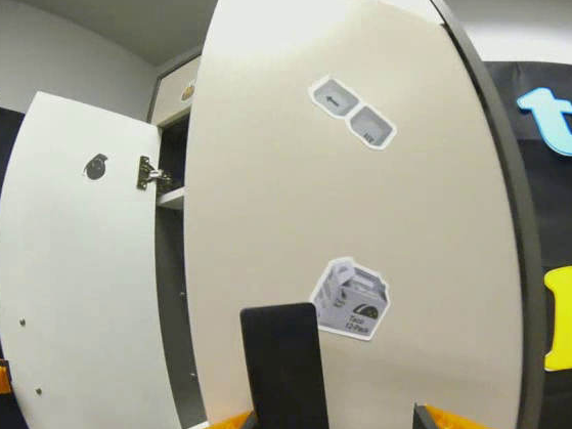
The distance between the camera and the point at column 59, row 182 comes out to 36.3 centimeters.
The distance between the camera and the point at column 125, row 261 comes out to 43.1 centimeters.
The distance between the camera and the point at column 560, row 130 comes out to 67.0 centimeters.
The distance between the camera and the point at column 140, row 245 comes out to 46.3 centimeters.
The distance between the camera and the point at column 111, row 122 comes out to 45.5 centimeters.
The distance between the camera and the point at column 152, row 61 comes out to 205.3 centimeters.
The estimated depth of the point at column 114, row 97 from the camera is 169.4 centimeters.
